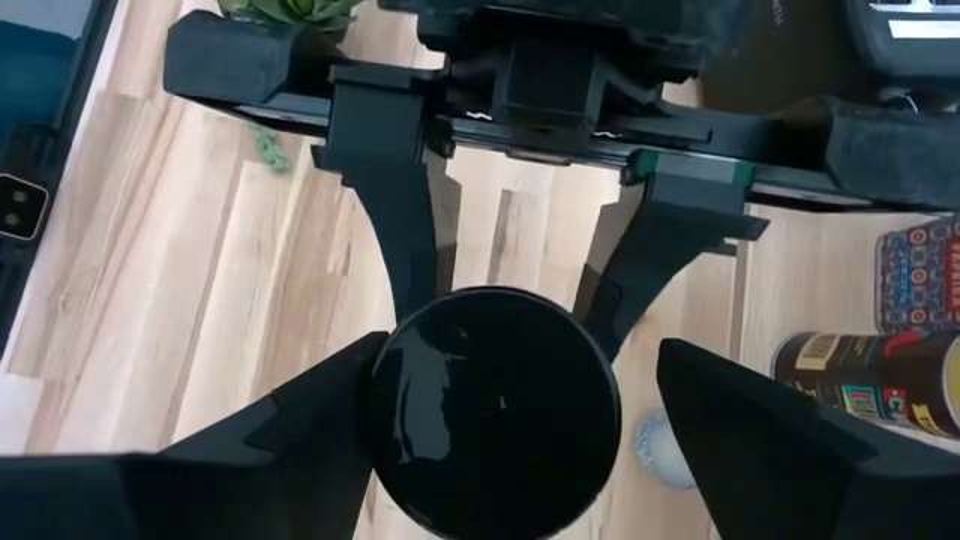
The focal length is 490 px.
> lateral offset of the barcode label at (818, 350) from the gripper fingers?
right 0.161 m
> Determine the axial distance between the fingertips and the barcode label at (818, 350).
approx. 0.122 m
